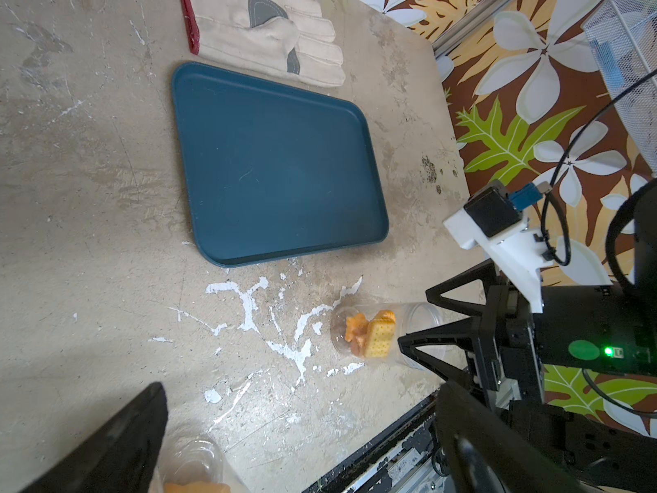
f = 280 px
Seen from the camera, the spot at column 302, row 200 lies at a depth of 0.368 m.
Relative to the camera, the spot at column 12, row 37 sits at a depth of 0.207 m.
As far as I can tell, the spot at column 33, row 164 is 0.203 m from the camera.
The spot at column 60, row 37 sits 0.228 m from the camera.
Of the two, the spot at column 3, row 263 and the spot at column 321, row 109, the one nearest the camera is the spot at column 3, row 263.
From where the picture was taken, the spot at column 570, row 308 is about 0.217 m away.
